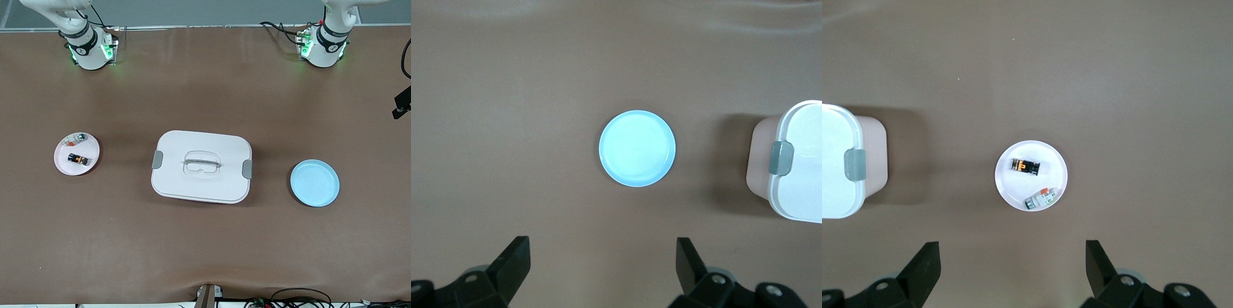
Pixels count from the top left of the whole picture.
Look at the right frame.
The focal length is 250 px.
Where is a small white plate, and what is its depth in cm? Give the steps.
Pixel: (1051, 160)
Edges: (994, 176), (1067, 176)
Span in pixels = 1067 − 994 = 73 px
Physical span ≈ 18.6 cm
Depth = focal length × physical span ÷ span in pixels = 250 × 18.6 ÷ 73 = 63.7 cm
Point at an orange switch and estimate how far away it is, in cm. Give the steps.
Pixel: (1025, 166)
Edges: (1012, 163), (1038, 169)
Span in pixels = √((1038 − 1012)² + (169 − 163)²) = 27 px
Physical span ≈ 6.6 cm
Depth = focal length × physical span ÷ span in pixels = 250 × 6.6 ÷ 27 = 61.1 cm
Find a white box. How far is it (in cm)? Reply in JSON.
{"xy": [836, 173], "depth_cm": 50.8}
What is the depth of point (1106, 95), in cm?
61.7
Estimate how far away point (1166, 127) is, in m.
0.623
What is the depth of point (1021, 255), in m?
0.681
